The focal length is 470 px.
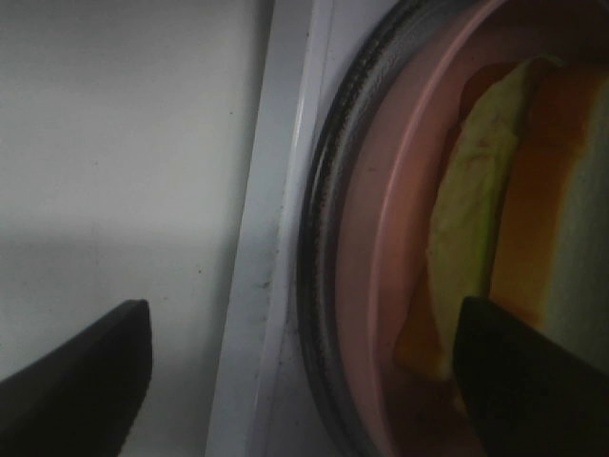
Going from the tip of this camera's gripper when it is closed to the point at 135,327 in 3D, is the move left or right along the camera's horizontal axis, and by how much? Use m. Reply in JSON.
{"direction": "left", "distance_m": 0.038}

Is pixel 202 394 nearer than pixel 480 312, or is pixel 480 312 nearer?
pixel 480 312

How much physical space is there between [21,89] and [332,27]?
105 millimetres

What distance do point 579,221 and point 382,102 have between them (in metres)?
0.080

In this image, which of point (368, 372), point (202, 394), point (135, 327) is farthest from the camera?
point (202, 394)

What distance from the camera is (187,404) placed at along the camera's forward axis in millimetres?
202

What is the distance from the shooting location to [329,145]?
162 mm

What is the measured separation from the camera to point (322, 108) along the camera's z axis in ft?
0.539

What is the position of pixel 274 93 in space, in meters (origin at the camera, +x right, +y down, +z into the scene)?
(-0.011, -0.043, 0.175)

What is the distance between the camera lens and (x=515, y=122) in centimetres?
17.3

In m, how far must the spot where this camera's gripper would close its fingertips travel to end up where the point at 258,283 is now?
0.051

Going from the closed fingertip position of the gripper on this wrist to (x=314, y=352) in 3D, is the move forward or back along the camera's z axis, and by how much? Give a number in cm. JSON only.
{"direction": "forward", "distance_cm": 4.5}

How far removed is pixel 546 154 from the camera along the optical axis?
164 millimetres

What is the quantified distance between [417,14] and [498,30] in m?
0.038

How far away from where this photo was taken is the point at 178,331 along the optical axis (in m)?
0.197

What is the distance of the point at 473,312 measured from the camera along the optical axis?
4.36 inches

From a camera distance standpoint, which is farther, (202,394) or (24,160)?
(202,394)

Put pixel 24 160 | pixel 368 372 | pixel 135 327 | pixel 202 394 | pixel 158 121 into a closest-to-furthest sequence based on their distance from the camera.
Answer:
pixel 135 327, pixel 368 372, pixel 24 160, pixel 158 121, pixel 202 394

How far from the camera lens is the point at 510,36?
186 millimetres

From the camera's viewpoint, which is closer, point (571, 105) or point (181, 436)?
point (571, 105)

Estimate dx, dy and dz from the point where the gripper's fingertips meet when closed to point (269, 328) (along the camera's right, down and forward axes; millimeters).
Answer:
(-12, 9, 43)

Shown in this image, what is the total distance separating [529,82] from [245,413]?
0.156 meters

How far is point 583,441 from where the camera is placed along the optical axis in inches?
2.84

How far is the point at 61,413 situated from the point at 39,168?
0.110 metres

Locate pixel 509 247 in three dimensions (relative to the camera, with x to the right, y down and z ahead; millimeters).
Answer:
(71, 13, 165)

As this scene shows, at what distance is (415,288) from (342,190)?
0.050 m

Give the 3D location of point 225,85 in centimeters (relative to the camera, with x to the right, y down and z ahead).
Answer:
(-3.2, -5.2, 19.6)
